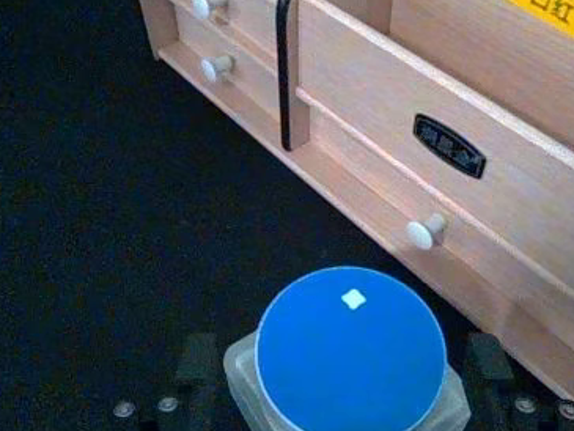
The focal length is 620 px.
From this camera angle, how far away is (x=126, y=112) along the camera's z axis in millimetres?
322

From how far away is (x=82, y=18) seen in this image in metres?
0.374

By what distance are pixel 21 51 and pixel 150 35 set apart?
83 mm

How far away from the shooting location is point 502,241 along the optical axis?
8.36 inches

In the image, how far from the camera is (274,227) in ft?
0.907

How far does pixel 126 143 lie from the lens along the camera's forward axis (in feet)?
1.013

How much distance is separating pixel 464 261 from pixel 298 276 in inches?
2.68

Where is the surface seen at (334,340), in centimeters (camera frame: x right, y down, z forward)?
(1.3, 3.5, 17.9)

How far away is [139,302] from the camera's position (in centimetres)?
25.6

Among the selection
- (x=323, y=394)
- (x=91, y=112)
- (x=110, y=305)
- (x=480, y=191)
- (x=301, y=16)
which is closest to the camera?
(x=323, y=394)

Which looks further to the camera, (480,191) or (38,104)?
(38,104)

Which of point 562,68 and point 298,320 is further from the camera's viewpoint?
point 562,68

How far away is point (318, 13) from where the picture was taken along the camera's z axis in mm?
224

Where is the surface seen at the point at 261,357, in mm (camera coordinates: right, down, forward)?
(-7, 39, 177)

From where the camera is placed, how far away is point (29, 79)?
1.116 feet

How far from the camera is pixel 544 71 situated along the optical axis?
22.6 centimetres

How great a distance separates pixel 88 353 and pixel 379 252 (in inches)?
4.87

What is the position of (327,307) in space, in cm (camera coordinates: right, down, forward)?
(1.2, 2.7, 18.4)

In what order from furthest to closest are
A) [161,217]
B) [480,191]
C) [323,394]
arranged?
[161,217] > [480,191] > [323,394]

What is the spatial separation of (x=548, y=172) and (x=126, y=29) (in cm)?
27.4

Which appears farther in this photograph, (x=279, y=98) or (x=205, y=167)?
(x=205, y=167)

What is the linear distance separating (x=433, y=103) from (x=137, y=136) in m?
0.165

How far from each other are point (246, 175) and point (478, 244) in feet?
0.377
